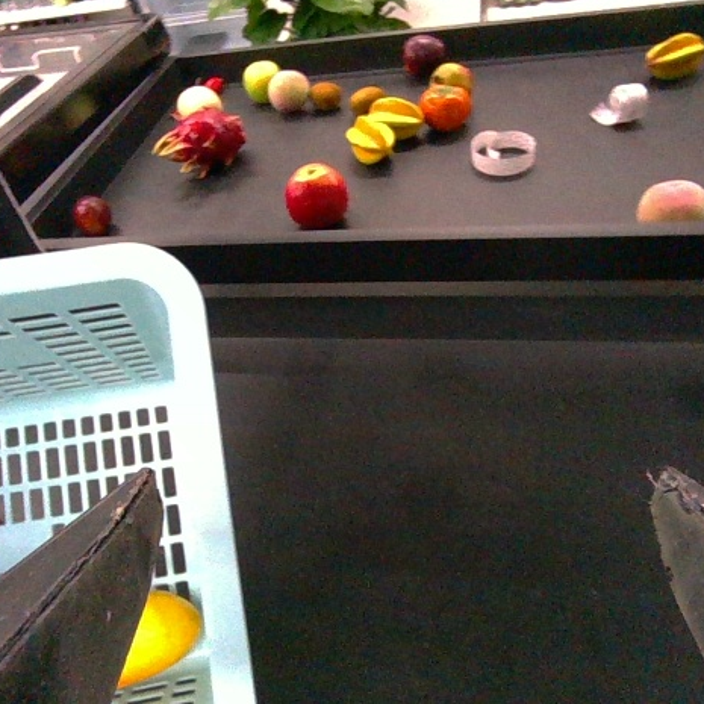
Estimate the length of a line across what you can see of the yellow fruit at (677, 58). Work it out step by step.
Actual span: about 6.9 cm
Endpoints: (668, 38), (686, 75)
Span in the image = sqrt((686 - 668)^2 + (75 - 38)^2) = 41 px
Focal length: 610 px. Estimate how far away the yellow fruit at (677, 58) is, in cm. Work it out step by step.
Distance from the camera = focal length * actual span / span in the image = 610 * 6.9 / 41 = 102.7 cm
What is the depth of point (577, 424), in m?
0.589
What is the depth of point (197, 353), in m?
0.272
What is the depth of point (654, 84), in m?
1.033
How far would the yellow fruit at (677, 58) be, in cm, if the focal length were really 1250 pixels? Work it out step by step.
Distance from the camera = focal length * actual span / span in the image = 1250 * 6.9 / 41 = 210.4 cm
